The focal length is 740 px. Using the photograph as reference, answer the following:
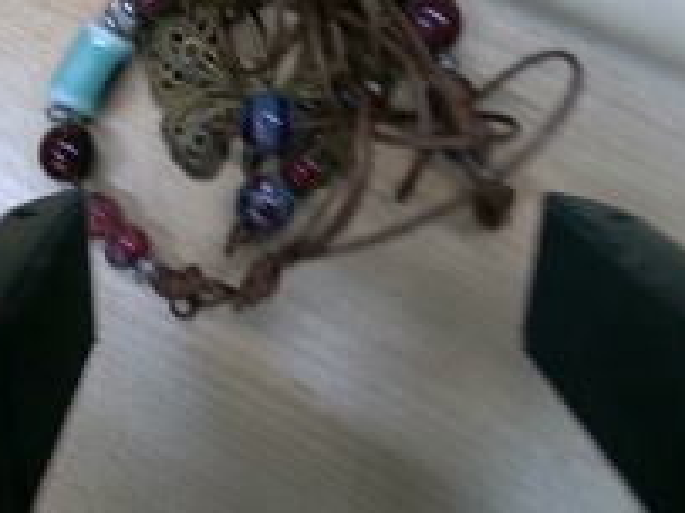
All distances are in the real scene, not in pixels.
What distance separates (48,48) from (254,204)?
0.05m

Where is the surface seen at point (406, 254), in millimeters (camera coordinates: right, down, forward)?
(10, 0, 127)

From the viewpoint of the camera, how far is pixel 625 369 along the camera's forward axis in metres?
0.08

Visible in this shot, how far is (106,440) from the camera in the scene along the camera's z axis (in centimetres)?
13.2

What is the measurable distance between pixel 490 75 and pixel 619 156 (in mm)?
25

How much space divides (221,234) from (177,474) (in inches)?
1.77

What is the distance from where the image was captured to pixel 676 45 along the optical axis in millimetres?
122

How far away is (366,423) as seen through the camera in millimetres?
132

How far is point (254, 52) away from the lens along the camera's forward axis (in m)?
0.12

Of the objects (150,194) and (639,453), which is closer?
(639,453)

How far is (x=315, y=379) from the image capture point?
13.1 cm

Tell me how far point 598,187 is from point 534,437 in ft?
0.14

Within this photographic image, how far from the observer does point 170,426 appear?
5.19 inches

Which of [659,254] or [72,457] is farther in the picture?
[72,457]

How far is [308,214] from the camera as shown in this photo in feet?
0.41

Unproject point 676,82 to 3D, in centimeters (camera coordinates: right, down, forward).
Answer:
(5.3, -2.8, 12.3)
